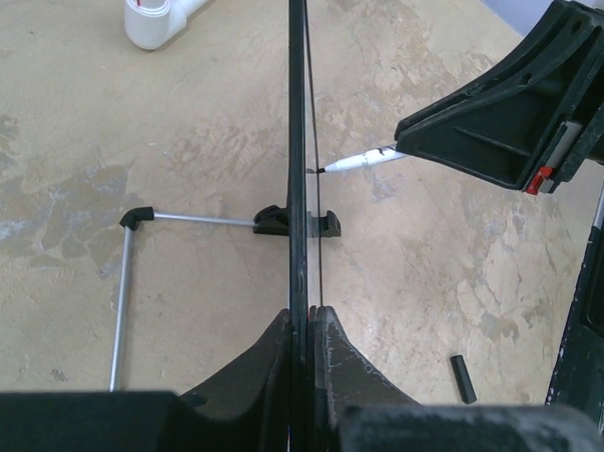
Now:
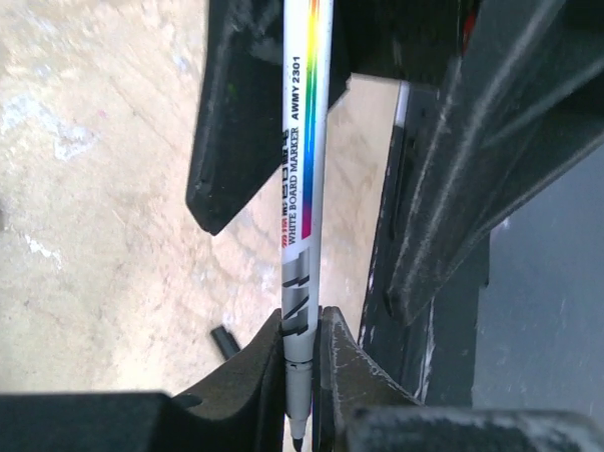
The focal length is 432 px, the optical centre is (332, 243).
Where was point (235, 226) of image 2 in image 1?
[474, 282]
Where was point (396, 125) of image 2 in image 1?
[594, 226]
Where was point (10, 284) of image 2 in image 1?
[337, 285]
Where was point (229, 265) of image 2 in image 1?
[467, 310]
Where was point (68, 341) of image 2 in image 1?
[365, 336]
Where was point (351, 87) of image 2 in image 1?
[563, 188]
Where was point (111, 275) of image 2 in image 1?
[394, 296]
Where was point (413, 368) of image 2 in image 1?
hidden
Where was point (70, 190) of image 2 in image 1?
[376, 227]
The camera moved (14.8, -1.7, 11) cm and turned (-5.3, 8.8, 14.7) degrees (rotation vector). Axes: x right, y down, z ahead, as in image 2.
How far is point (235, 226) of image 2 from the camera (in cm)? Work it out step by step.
Same point in image 1: (474, 282)
Lens distortion: small
With the camera's turn undone = (474, 282) rotated by (5.3, -8.8, -14.7) degrees = (404, 214)
Shift in x = 404 − 235 = 169 px
Pixels from centre = 404 − 332 = 72 px
Depth = (focal length × move right − pixels from centre × move ahead) / shift = (432 × 14.8 − 72 × 11) / 169 = (6393.6 − 792) / 169 = 5601.6 / 169 = 33.1 cm
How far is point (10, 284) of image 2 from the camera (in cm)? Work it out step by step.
Same point in image 1: (337, 285)
Lens distortion: small
With the camera's turn undone = (337, 285) rotated by (5.3, -8.8, -14.7) degrees = (277, 251)
Shift in x = 277 − 10 = 267 px
Pixels from centre = 277 − 332 = -55 px
Depth = (focal length × move right − pixels from centre × move ahead) / shift = (432 × 14.8 − (-55) × 11) / 267 = (6393.6 − (-605)) / 267 = 6998.6 / 267 = 26.2 cm
